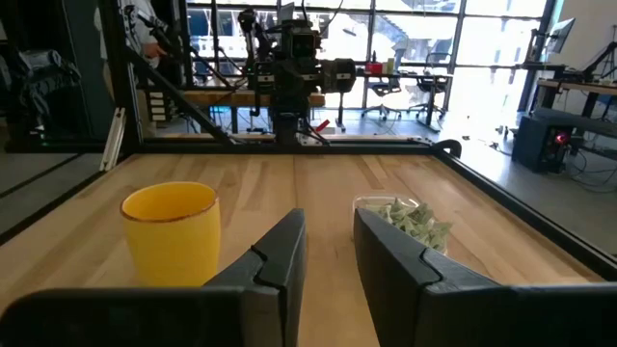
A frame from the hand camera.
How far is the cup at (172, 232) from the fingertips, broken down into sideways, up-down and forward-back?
To touch the cup at (172, 232), the robot must shift its gripper 124 mm to the left, 85 mm down and 133 mm forward.
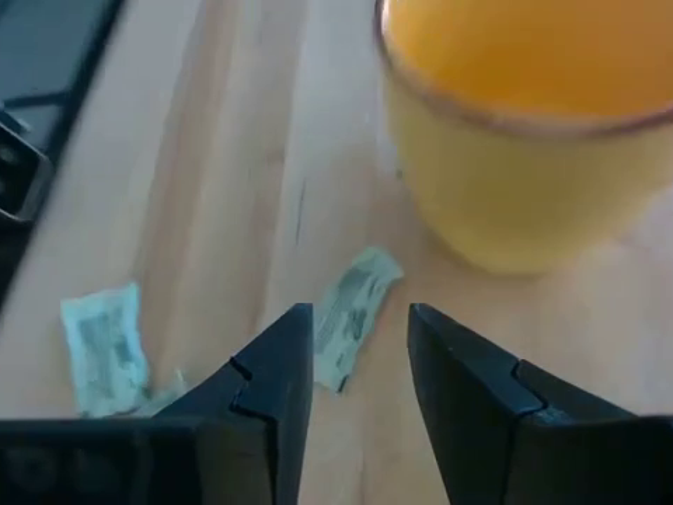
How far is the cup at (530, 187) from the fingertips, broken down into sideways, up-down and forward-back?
To touch the cup at (530, 187), the robot must shift its gripper 37 mm to the right, 33 mm up and 7 mm forward.
